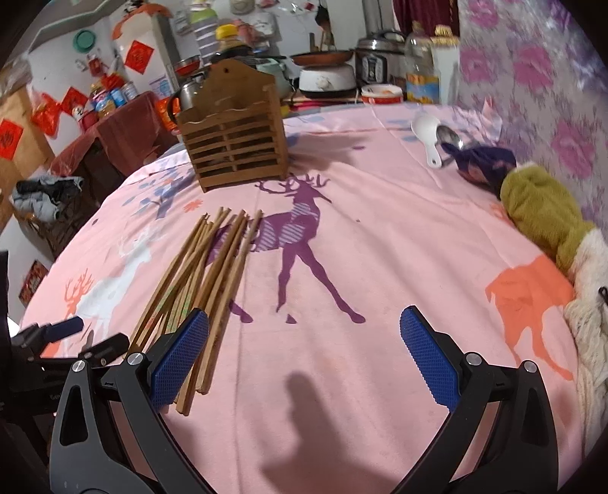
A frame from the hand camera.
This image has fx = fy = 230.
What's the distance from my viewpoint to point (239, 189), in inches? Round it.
approx. 13 inches
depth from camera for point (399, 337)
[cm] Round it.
approx. 14 centimetres
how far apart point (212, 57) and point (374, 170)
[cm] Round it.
approx. 32 centimetres
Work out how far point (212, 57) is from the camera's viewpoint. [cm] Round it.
approx. 27 centimetres
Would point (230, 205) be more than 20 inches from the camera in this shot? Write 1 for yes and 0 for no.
0
